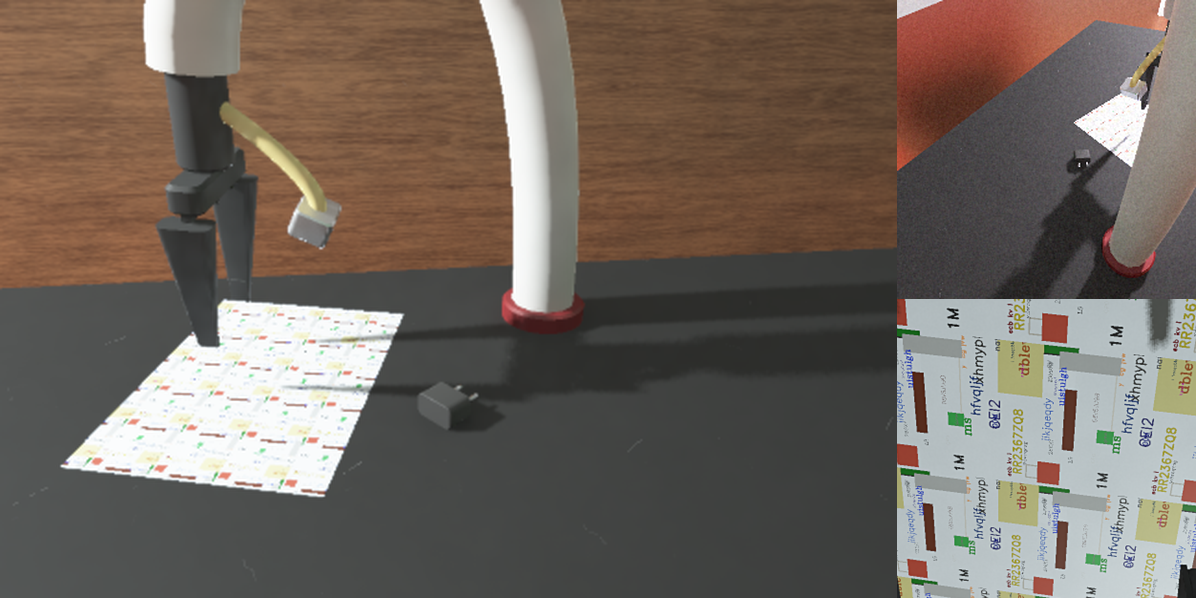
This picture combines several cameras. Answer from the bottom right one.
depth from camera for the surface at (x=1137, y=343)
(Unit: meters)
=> 0.150 m
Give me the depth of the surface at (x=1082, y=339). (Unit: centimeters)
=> 15.3 cm
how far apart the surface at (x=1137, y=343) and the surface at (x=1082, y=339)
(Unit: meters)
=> 0.017 m
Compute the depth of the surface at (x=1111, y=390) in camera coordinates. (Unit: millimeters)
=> 159 mm
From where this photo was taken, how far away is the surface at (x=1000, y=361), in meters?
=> 0.162 m
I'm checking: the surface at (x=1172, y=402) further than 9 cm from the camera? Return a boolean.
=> True
